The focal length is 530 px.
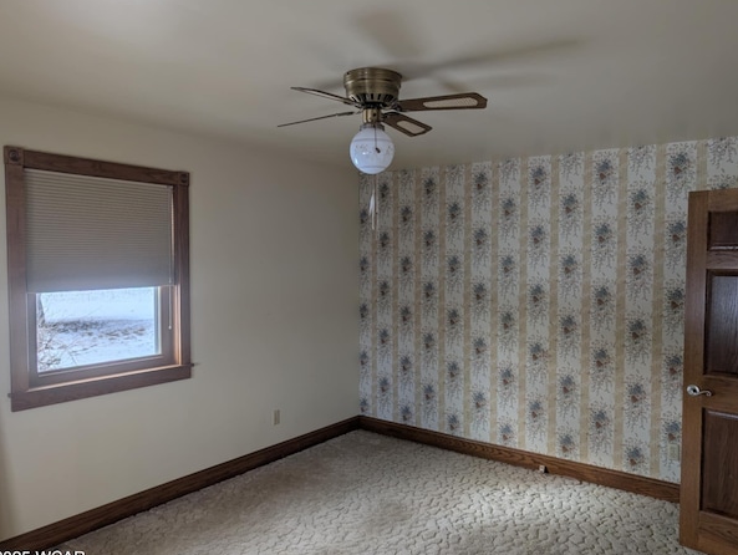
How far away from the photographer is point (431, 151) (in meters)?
3.90

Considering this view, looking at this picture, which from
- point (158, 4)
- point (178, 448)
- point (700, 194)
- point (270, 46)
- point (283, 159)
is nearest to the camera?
point (158, 4)

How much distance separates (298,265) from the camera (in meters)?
4.43

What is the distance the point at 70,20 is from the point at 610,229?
3.37 m

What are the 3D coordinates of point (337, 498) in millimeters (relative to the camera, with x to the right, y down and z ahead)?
(-207, 1478, 3555)

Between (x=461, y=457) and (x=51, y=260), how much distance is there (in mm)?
3249

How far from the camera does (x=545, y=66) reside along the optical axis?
2179mm

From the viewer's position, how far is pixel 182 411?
3601 mm

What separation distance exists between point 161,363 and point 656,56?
3231 millimetres

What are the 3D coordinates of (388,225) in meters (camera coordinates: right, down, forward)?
(0.18, -0.47, 4.87)

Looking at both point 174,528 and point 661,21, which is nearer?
point 661,21

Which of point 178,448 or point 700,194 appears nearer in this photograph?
point 700,194

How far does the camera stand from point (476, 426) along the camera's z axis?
4.40 metres

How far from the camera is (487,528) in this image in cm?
317

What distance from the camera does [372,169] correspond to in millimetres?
2190

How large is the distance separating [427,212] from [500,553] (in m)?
2.71

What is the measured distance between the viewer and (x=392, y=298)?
192 inches

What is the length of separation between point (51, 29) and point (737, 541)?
156 inches

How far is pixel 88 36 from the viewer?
6.40 ft

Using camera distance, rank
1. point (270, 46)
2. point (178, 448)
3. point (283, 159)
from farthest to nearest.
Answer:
point (283, 159)
point (178, 448)
point (270, 46)

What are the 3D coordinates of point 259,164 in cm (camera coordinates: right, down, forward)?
(-83, -85, 406)

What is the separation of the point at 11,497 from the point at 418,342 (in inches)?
120

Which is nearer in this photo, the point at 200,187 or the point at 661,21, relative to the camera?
the point at 661,21
